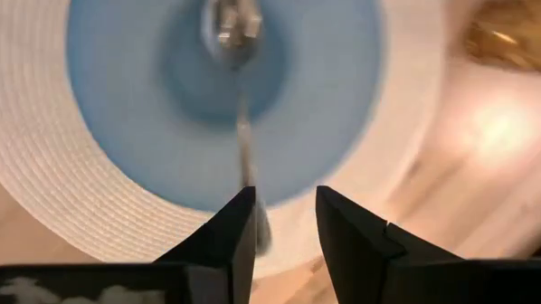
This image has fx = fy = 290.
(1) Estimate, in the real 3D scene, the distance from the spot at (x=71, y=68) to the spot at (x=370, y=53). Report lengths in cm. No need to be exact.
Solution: 22 cm
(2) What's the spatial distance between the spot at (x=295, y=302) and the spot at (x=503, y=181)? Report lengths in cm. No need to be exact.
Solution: 28 cm
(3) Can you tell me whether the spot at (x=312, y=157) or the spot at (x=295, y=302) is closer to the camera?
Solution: the spot at (x=312, y=157)
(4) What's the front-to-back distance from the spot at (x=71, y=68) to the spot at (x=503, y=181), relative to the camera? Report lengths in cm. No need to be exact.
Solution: 16 cm
